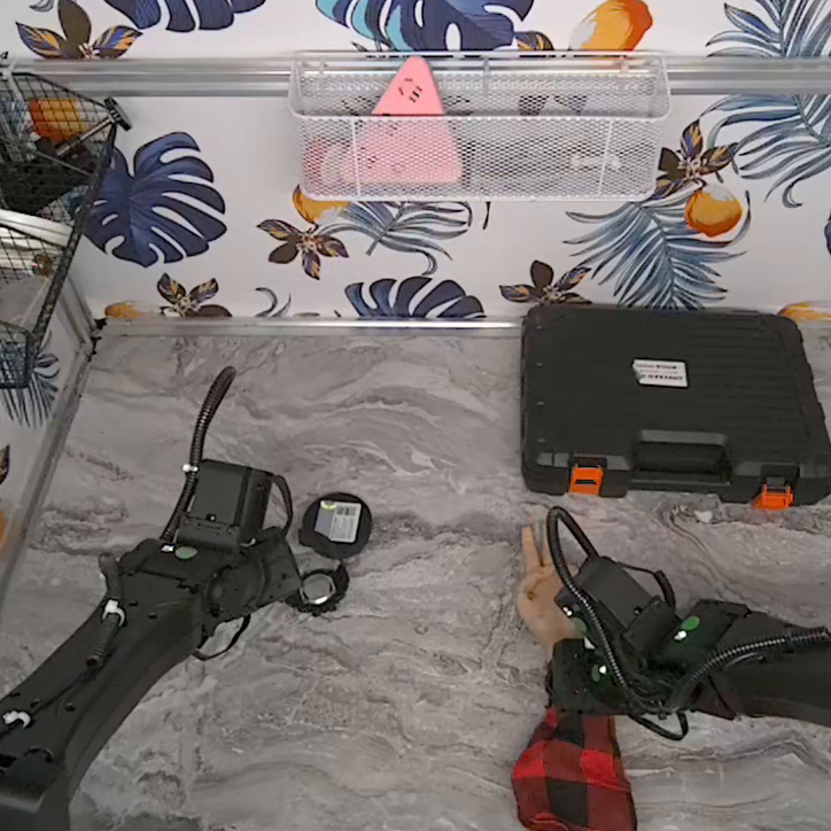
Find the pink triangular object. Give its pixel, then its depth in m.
(410, 125), 0.941 m
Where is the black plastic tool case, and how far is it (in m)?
(703, 403), 1.065 m
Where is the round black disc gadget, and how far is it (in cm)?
(338, 525), 101.3 cm
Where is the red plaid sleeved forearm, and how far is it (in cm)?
(571, 779), 80.6 cm
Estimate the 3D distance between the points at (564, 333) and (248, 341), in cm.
45.0
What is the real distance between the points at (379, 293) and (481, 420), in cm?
26.0
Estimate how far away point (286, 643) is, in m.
0.940
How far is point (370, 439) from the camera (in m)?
1.120
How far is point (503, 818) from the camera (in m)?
0.823
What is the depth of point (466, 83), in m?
0.941
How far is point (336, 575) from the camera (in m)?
0.967
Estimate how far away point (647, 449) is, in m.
1.031
